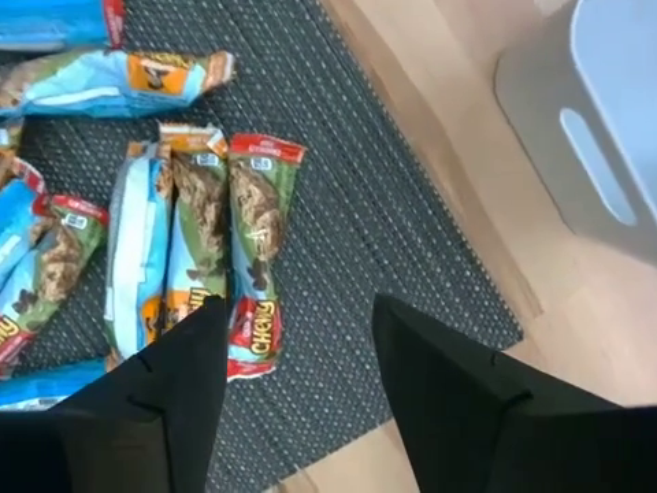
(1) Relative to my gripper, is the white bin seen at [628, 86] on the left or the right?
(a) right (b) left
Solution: a
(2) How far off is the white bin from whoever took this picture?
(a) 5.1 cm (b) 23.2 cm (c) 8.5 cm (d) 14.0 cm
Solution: b
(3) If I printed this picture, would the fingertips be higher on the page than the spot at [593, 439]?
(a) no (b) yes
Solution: b
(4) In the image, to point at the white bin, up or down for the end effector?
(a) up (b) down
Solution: a
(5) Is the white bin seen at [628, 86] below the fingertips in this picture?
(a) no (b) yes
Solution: a
